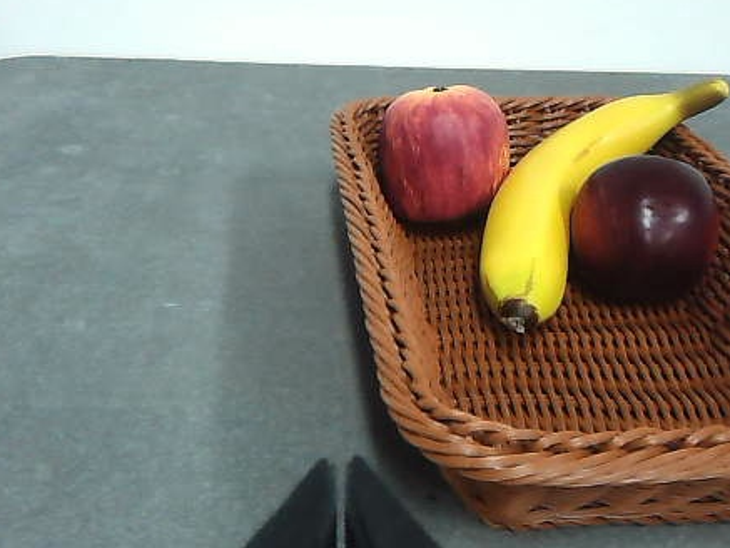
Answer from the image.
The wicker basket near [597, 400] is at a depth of 31 centimeters.
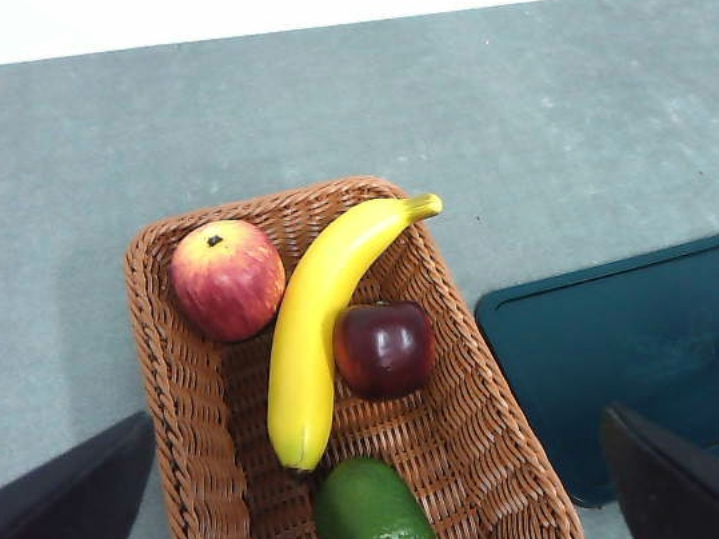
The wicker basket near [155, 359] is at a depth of 36 centimeters.
